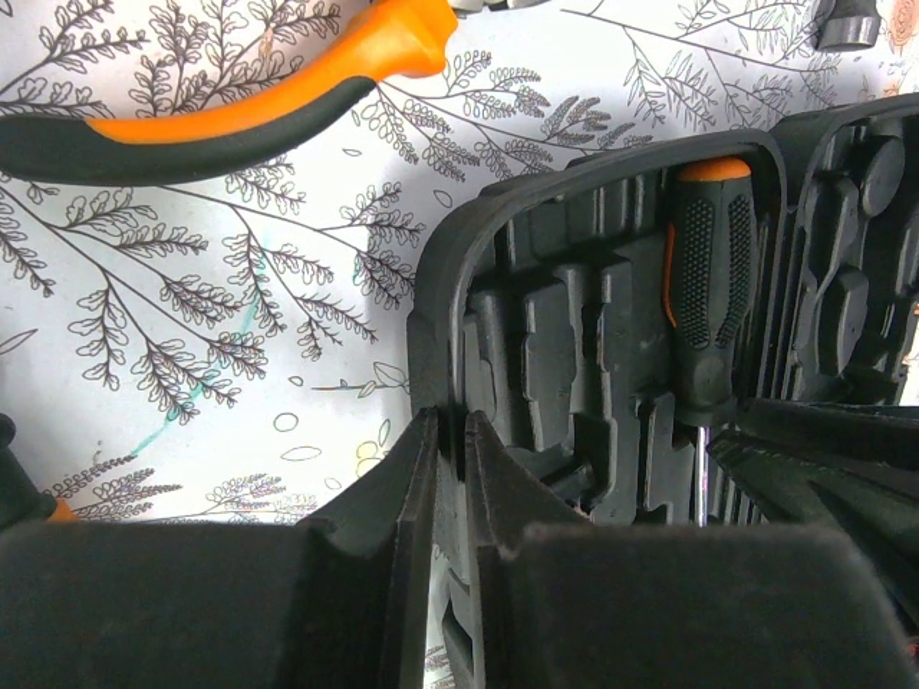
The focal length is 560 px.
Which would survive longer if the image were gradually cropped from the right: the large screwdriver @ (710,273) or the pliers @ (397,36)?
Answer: the pliers
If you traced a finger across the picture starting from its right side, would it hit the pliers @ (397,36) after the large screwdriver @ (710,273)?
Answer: yes
